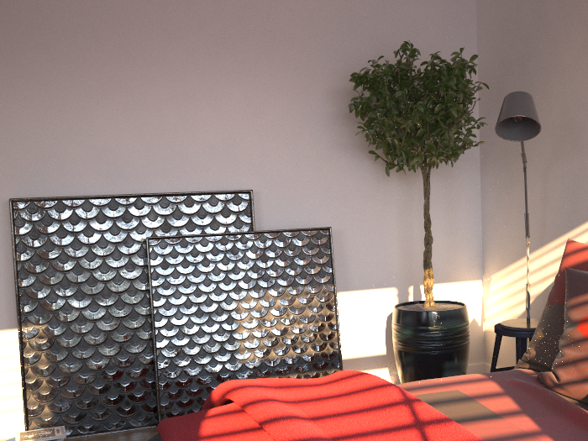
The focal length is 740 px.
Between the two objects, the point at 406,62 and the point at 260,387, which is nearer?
the point at 260,387

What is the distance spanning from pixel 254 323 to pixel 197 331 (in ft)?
1.02

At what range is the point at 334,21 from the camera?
4.38 metres

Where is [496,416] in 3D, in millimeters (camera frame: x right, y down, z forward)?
(583, 563, 2090)

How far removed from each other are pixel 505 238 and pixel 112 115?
236cm

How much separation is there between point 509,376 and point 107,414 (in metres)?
2.26

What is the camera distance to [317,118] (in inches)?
172

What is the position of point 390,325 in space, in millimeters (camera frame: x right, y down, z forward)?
(590, 644, 4514)

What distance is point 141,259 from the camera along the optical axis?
3996mm

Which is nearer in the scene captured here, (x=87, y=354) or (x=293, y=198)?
(x=87, y=354)

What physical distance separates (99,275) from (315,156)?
1.38 m

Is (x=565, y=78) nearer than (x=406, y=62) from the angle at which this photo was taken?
Yes

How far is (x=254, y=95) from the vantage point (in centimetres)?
425

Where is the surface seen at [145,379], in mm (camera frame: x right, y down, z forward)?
(-788, 846, 3976)

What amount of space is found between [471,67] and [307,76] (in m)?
0.96

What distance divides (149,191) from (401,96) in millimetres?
1467

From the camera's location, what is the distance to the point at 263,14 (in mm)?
4260

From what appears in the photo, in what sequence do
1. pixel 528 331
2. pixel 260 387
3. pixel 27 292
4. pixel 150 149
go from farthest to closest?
1. pixel 150 149
2. pixel 27 292
3. pixel 528 331
4. pixel 260 387

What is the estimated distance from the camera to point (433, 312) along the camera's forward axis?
398cm

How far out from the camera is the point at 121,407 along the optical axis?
3938 mm

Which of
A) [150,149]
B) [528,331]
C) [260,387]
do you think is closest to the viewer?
[260,387]

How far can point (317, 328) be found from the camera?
4.14m

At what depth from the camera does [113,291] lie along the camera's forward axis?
3953mm
